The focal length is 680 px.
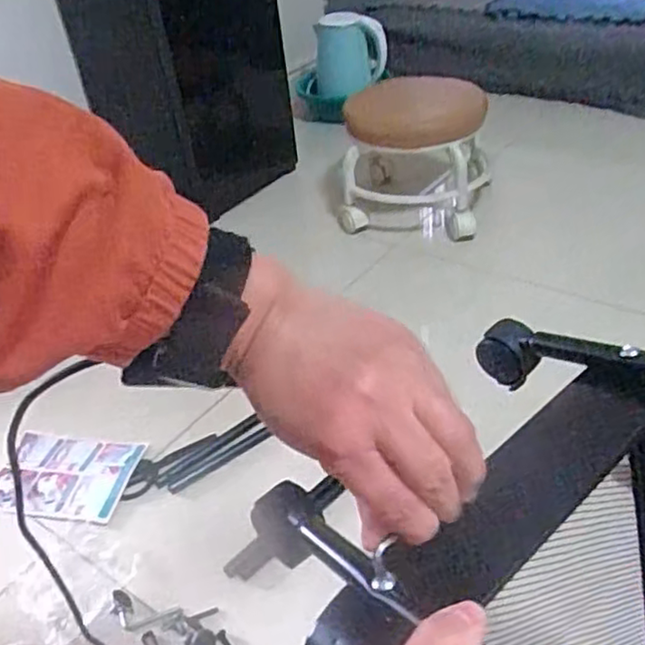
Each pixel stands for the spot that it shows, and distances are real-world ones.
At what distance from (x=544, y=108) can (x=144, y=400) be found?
4.532 ft

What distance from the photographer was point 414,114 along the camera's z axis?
4.403 ft

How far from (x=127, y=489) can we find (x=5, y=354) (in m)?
0.680

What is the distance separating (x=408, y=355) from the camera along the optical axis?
0.903ft

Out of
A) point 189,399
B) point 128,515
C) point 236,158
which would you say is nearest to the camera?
point 128,515

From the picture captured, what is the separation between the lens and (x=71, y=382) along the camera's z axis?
1.104 meters

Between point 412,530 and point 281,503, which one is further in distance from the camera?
point 281,503

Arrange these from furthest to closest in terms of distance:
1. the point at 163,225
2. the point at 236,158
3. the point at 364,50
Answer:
the point at 364,50, the point at 236,158, the point at 163,225

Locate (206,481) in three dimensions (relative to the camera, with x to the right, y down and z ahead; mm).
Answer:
(-155, 212, 899)

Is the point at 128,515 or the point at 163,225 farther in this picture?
the point at 128,515

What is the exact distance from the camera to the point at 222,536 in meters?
0.824

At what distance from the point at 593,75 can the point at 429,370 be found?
6.098 feet

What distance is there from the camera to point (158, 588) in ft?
2.549

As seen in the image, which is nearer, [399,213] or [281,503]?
[281,503]

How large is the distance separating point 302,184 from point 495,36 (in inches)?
33.20

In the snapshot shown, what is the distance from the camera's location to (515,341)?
462 mm

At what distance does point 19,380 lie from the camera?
0.862 ft

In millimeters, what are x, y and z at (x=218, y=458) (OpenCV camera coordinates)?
(-142, 186, 920)

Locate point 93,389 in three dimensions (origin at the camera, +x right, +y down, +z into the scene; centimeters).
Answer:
(-37.8, 11.1, 111.2)

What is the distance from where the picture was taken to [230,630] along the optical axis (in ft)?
2.395

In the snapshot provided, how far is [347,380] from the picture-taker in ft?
0.863

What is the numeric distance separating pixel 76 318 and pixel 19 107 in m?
0.081

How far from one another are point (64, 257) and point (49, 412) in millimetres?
952
